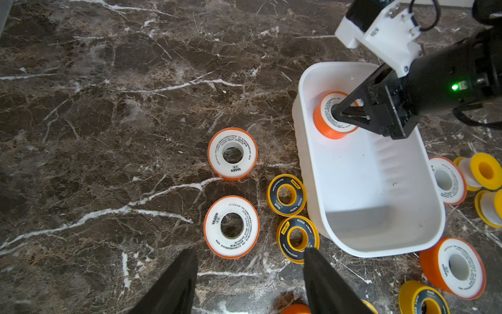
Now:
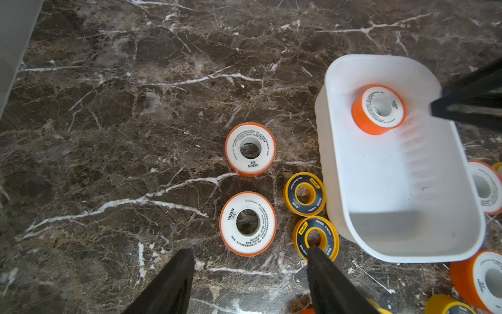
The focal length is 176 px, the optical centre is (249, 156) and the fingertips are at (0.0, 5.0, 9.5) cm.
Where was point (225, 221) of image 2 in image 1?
[209, 225]
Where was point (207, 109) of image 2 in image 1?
[190, 115]
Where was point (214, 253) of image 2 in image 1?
[199, 258]
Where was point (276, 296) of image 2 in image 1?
[261, 295]
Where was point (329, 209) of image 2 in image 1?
[309, 208]
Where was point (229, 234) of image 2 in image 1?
[213, 239]
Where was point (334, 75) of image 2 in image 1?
[308, 82]
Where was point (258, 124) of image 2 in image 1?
[240, 129]
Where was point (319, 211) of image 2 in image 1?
[300, 211]
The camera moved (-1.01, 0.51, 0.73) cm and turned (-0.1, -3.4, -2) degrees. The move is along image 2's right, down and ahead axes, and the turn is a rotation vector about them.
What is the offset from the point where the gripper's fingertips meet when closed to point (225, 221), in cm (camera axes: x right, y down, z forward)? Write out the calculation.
Same point in image 1: (209, 225)
Lens distortion: small
Corrected for the turn = (209, 225) rotated by (0.1, 3.4, 2) degrees = (218, 223)
Shift in x = 218 - 225 = -7 px, too small to triangulate
Depth ~ 21.9 cm
Right of the camera ~ -2.9 cm
Down from the camera ~ 7.5 cm
Offset = (right, down, depth) - fingertips = (-2.9, 7.5, 21.9) - (0.0, 5.0, 9.5) = (-2.9, 2.5, 12.4) cm
Between the fingers? no
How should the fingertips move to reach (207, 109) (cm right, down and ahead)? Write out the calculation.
Same point in image 1: (190, 115)
Lens distortion: small
Corrected for the turn = (190, 115) rotated by (0.1, 3.4, 2) degrees = (203, 114)
Shift in y = 114 - 109 = 5 px, too small to triangulate
Depth ~ 28.2 cm
Right of the camera ~ -6.6 cm
Down from the camera ~ -7.0 cm
Offset = (right, down, depth) - fingertips = (-6.6, -7.0, 28.2) - (0.0, 5.0, 9.5) = (-6.6, -12.0, 18.7) cm
Between the fingers? no
